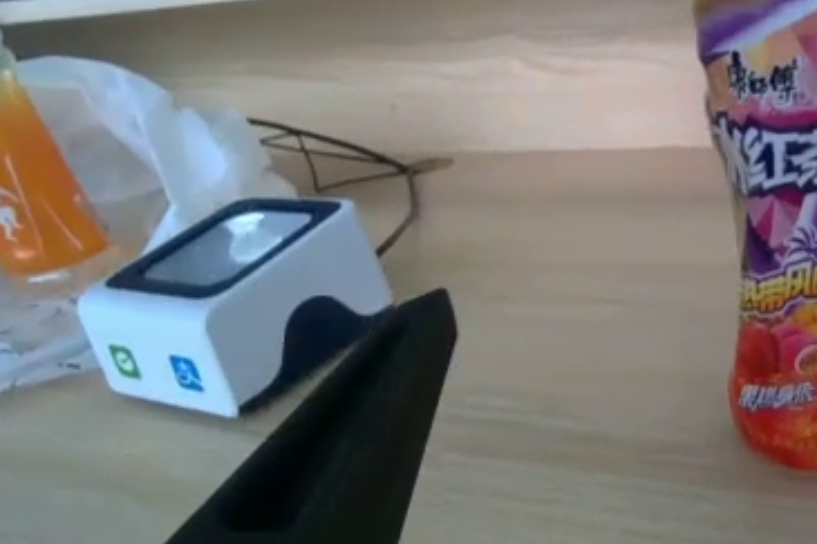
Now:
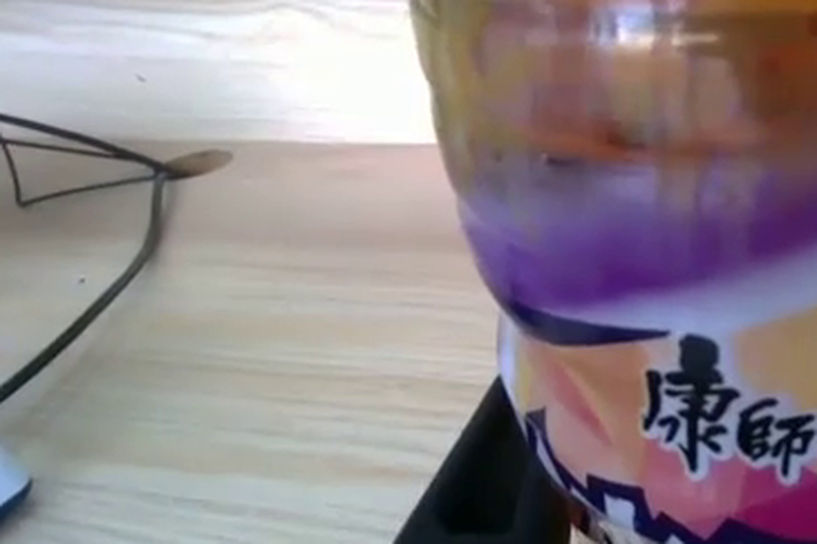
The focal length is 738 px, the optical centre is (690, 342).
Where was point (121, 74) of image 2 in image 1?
[382, 107]
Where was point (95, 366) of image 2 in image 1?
[394, 266]
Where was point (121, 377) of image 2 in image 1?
[412, 270]
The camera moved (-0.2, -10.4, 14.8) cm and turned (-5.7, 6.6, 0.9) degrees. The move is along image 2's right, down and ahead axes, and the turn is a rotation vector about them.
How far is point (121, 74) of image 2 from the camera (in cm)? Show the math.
Same point in image 1: (382, 107)
Lens distortion: small
Corrected for the turn = (382, 107) rotated by (5.7, -6.6, -0.9) degrees = (257, 12)
Disparity in x = 257 - 121 = 136 px
Pixels from centre = 257 - 690 = -433 px
Depth = (focal length * move right - pixels from centre * move ahead) / disparity = (738 * (-0.2) - (-433) * 14.8) / 136 = (-147.6 - (-6408.4)) / 136 = 6260.8 / 136 = 46.0 cm
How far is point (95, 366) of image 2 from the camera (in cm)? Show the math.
Same point in image 1: (394, 266)
Lens distortion: small
Corrected for the turn = (394, 266) rotated by (5.7, -6.6, -0.9) degrees = (282, 190)
Disparity in x = 282 - 95 = 187 px
Pixels from centre = 282 - 690 = -408 px
Depth = (focal length * move right - pixels from centre * move ahead) / disparity = (738 * (-0.2) - (-408) * 14.8) / 187 = (-147.6 - (-6038.4)) / 187 = 5890.8 / 187 = 31.5 cm
